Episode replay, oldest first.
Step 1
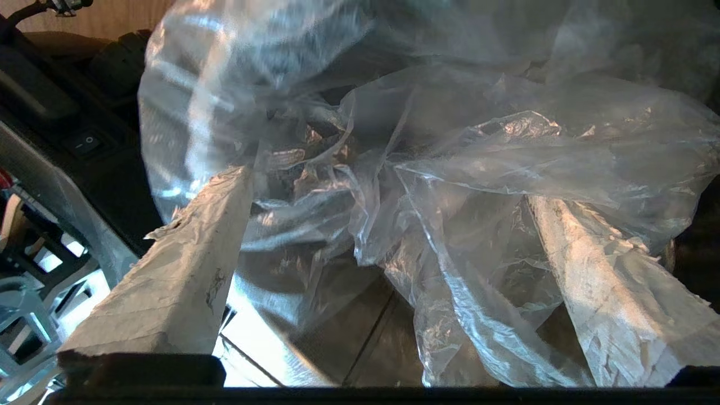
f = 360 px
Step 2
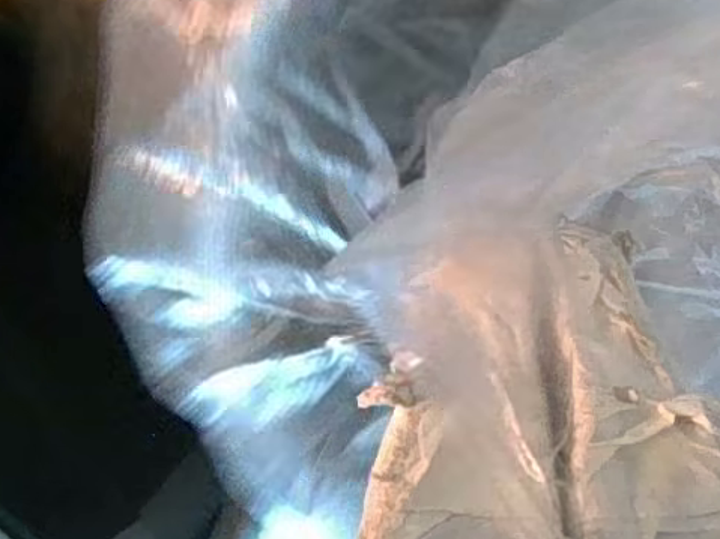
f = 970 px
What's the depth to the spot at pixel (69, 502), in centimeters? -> It's roughly 46.7 centimeters from the lens.
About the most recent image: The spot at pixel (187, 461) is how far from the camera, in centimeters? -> 56.1 centimeters or so.
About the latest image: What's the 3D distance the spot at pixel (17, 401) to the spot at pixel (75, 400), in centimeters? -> Roughly 3.6 centimeters in a straight line.
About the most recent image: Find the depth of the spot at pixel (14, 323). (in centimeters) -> About 46.0 centimeters.
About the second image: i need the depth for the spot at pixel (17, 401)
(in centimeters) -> Roughly 44.8 centimeters from the viewpoint.
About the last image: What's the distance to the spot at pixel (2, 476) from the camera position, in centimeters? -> 43.6 centimeters or so.
